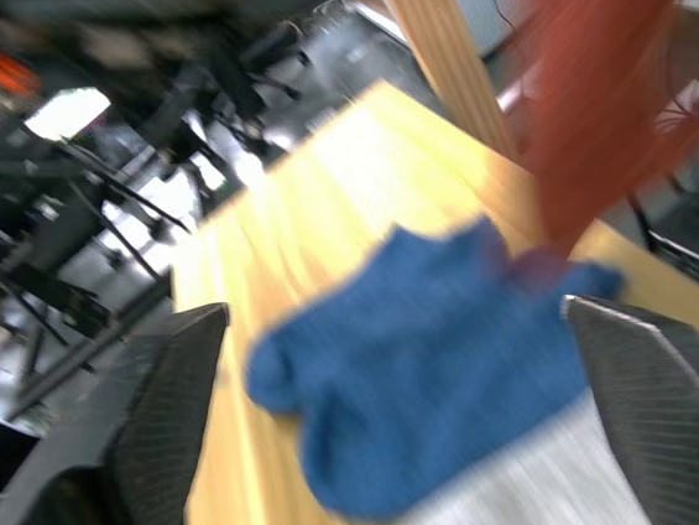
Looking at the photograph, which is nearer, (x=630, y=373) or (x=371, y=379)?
(x=630, y=373)

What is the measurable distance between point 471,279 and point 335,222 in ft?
0.507

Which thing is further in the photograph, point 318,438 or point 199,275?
point 199,275

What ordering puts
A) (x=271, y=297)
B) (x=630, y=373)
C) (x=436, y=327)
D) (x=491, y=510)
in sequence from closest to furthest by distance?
1. (x=630, y=373)
2. (x=491, y=510)
3. (x=436, y=327)
4. (x=271, y=297)

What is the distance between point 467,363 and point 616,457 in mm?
159

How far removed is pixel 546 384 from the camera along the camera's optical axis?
21.2 cm

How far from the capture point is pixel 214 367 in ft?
0.313

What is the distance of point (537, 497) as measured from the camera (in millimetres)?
186

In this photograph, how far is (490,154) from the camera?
35.2cm

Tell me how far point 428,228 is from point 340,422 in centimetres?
14.6

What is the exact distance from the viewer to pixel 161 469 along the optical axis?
7.0cm

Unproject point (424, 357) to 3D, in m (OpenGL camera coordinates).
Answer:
(0.041, -0.051, -0.259)

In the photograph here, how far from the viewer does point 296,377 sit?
0.299 meters

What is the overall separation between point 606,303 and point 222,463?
27.5cm

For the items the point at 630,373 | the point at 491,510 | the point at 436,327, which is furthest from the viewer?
the point at 436,327

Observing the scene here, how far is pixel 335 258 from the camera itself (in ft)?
1.221

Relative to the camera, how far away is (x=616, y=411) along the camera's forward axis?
8.3cm

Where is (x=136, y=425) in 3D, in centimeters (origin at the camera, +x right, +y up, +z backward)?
(-2.8, -2.2, -6.4)

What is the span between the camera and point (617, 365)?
83 mm

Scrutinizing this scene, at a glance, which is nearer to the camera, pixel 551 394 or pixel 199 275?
pixel 551 394

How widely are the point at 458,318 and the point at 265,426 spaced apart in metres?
0.138

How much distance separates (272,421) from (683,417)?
0.868ft

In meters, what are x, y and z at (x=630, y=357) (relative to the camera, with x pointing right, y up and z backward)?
(0.047, -0.016, -0.079)
